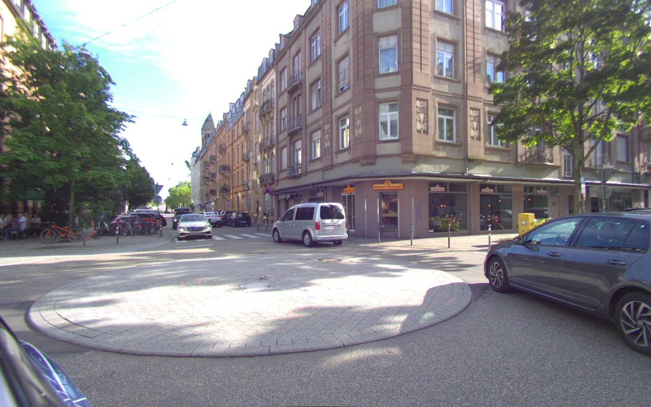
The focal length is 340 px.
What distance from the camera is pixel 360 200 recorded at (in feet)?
61.1

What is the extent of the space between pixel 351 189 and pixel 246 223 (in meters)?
15.4

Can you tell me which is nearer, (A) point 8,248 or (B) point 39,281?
(B) point 39,281

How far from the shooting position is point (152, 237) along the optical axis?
21643 millimetres

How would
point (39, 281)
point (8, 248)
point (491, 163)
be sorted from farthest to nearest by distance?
point (491, 163) → point (8, 248) → point (39, 281)

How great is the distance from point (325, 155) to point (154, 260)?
14449 mm

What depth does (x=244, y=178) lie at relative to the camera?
147 feet

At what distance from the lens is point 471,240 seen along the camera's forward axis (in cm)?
1565

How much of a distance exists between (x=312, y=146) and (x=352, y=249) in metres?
14.0

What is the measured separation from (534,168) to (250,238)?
1837cm

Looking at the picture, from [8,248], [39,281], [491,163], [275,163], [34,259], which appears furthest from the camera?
[275,163]

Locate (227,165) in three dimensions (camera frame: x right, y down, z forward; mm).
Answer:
(-15125, -5917, 55063)

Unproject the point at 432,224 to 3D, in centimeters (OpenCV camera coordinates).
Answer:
(614, 116, 1848)

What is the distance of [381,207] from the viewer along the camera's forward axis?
18283 millimetres

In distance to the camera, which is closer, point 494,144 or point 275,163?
point 494,144

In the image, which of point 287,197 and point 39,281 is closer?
point 39,281

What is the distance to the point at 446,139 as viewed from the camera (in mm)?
18923

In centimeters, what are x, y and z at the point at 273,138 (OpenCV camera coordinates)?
(-460, -613, 3332)

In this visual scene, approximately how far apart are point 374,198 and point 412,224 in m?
3.73

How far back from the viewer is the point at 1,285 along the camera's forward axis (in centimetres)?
674

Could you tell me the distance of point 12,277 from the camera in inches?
297

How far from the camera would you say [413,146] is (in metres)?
17.5

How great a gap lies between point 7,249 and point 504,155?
25.4 metres
